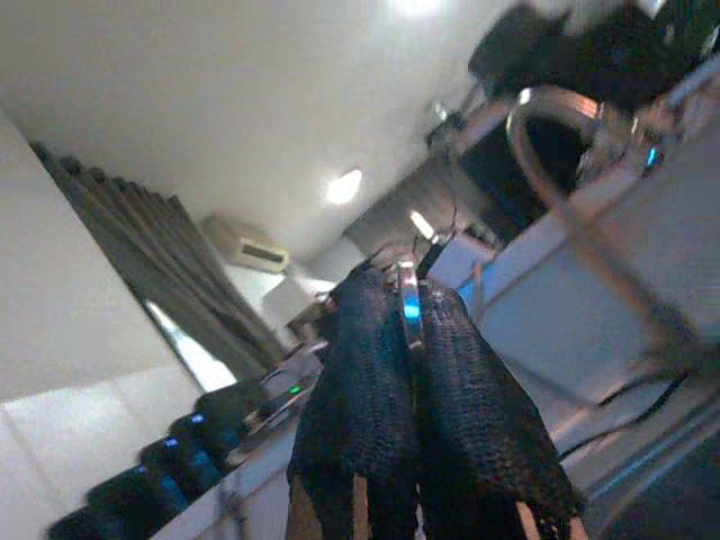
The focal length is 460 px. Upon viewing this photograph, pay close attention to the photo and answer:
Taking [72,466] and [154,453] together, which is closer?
[154,453]

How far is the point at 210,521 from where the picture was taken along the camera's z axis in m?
0.58

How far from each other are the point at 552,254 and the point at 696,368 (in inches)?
7.05

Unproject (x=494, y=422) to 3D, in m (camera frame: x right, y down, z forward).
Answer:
(0.018, 0.019, 0.060)

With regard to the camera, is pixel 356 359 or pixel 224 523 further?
pixel 224 523

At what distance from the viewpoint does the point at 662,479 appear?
1.362 feet

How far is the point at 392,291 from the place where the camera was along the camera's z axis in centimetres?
8.8

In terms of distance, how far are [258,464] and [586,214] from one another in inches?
19.80

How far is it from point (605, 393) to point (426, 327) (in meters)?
0.53

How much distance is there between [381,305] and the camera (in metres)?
0.08

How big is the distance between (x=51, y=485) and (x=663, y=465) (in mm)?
984

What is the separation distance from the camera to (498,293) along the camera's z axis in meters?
0.54

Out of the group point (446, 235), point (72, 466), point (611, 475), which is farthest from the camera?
point (72, 466)

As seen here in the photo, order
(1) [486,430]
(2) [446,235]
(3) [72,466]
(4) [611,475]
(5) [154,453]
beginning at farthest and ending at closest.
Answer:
1. (3) [72,466]
2. (5) [154,453]
3. (2) [446,235]
4. (4) [611,475]
5. (1) [486,430]

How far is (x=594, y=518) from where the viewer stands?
1.380 ft

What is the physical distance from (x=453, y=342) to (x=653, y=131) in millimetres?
321

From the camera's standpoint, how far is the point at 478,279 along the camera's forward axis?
1.710 ft

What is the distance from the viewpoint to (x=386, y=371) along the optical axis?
0.219 feet

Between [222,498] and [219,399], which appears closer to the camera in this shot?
[222,498]

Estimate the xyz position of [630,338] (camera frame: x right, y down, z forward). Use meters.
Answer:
(0.311, 0.071, 0.518)

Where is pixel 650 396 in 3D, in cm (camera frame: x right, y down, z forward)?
(32.0, 13.2, 49.4)

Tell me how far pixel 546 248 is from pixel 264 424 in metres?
0.39

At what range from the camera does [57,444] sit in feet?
3.00
